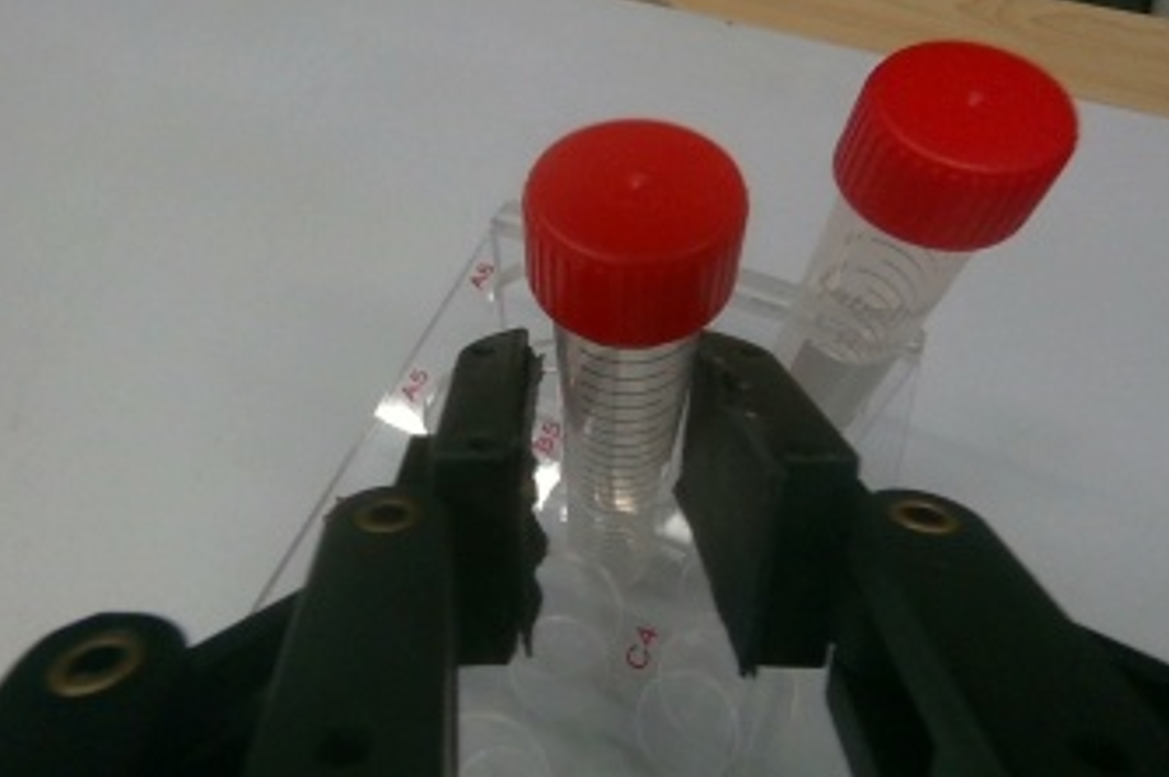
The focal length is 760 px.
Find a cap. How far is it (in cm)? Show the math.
Position in the image: (635, 190)
Edges: (635, 120), (635, 344)
Size in pixels = 344 - 120 = 224 px
Real size ≈ 1.9 cm
Distance from the camera = focal length · real size / size in pixels = 760 · 1.9 / 224 = 6.4 cm
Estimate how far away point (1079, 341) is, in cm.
20.8
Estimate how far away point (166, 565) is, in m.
0.182
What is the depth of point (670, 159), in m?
0.062
